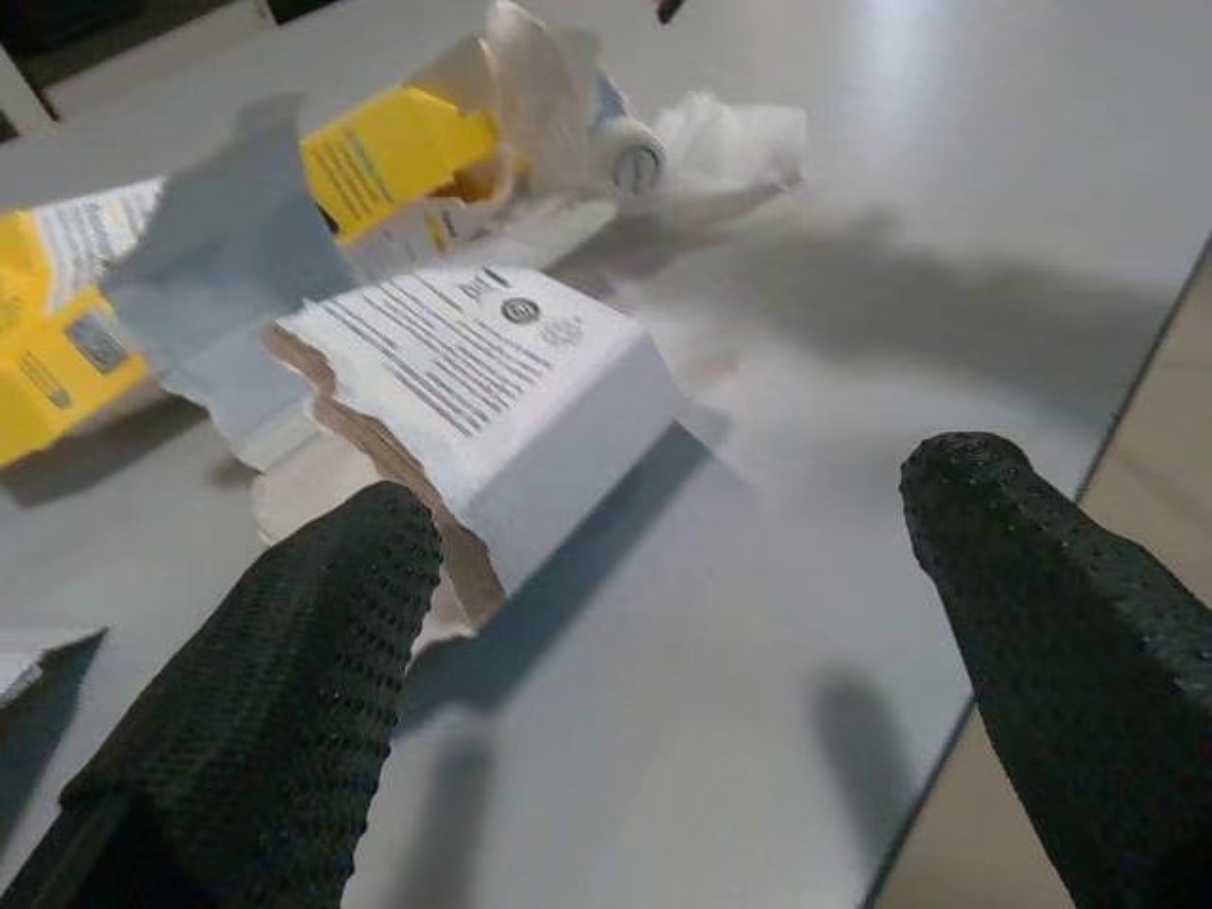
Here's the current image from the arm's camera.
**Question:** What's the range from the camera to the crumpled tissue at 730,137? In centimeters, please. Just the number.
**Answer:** 30.8

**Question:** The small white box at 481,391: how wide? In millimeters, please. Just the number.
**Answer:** 75

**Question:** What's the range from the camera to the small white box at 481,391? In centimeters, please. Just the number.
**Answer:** 17.8

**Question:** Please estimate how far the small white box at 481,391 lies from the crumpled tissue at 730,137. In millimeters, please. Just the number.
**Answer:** 189

